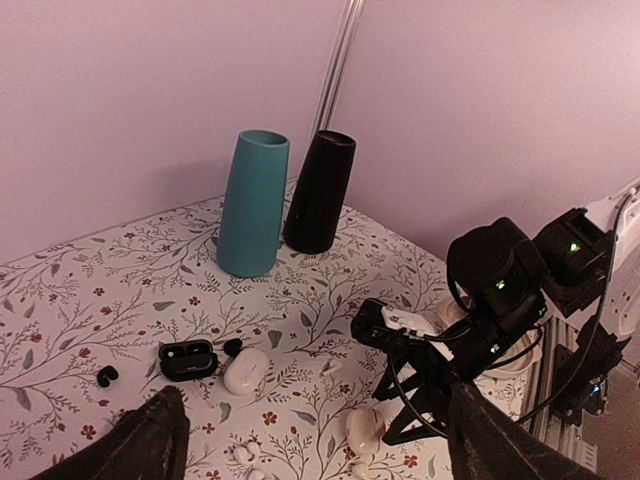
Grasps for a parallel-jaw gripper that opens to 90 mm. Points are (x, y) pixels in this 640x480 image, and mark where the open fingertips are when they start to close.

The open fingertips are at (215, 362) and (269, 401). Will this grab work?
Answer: No

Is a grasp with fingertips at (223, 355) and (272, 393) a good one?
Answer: Yes

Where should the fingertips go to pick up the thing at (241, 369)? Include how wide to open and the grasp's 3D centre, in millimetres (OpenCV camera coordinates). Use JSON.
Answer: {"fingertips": [[225, 363], [269, 386]], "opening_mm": 60, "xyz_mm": [-81, 164, 371]}

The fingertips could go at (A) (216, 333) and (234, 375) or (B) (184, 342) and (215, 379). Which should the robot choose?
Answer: B

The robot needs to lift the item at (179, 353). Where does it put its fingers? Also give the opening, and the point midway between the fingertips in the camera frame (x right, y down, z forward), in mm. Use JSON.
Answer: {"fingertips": [[181, 337], [196, 392]], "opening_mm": 81, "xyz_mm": [-150, 149, 360]}

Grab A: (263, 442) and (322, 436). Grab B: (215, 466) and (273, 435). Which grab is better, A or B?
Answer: B

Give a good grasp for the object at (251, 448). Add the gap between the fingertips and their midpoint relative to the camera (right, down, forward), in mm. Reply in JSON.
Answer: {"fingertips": [[220, 460], [272, 445]], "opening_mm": 57, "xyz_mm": [-70, 219, 291]}

